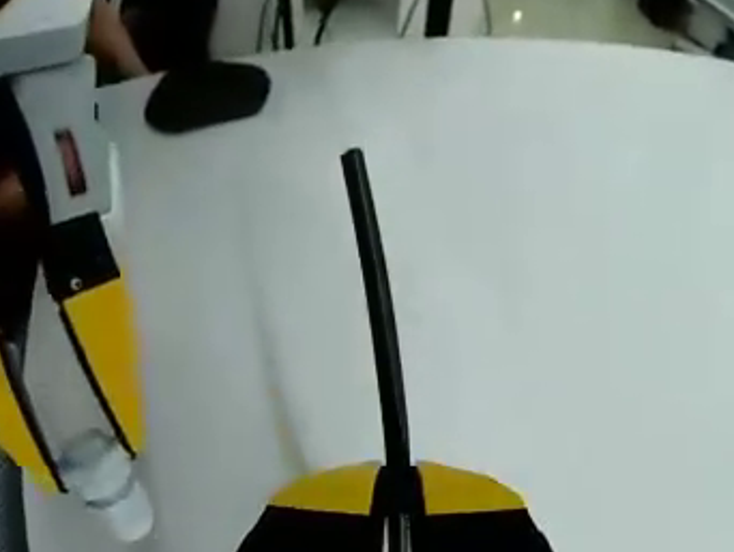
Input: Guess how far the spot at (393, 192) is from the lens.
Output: Around 28.2 centimeters.
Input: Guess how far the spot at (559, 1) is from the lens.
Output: Estimated at 237.2 centimeters.
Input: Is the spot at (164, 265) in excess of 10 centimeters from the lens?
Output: Yes
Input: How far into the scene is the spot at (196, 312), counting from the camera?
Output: Maybe 22.7 centimeters.
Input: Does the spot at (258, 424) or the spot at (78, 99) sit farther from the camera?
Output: The spot at (258, 424) is farther.
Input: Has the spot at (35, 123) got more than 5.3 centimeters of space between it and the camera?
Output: Yes
